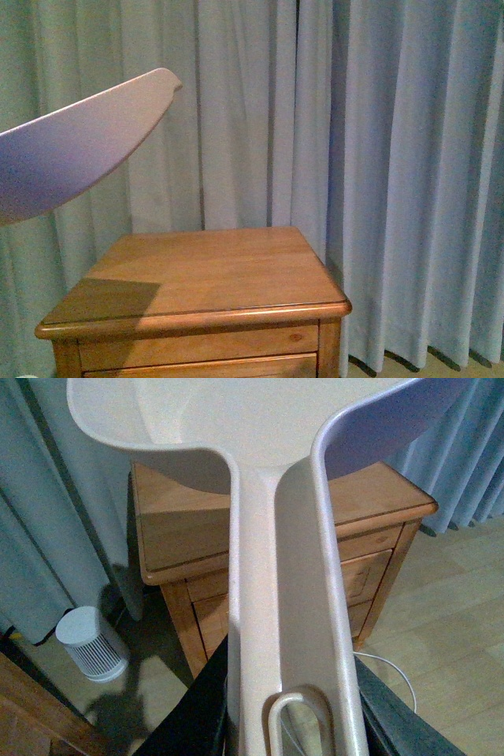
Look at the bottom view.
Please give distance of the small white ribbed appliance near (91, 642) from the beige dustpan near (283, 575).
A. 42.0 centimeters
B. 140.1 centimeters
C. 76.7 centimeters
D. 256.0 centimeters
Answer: C. 76.7 centimeters
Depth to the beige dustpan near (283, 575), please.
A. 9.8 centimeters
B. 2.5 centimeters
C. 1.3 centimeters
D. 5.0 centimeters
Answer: A. 9.8 centimeters
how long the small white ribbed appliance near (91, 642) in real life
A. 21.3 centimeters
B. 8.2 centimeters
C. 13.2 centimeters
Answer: A. 21.3 centimeters
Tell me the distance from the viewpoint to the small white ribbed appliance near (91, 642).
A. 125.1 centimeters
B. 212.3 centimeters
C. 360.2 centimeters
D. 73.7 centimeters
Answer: D. 73.7 centimeters
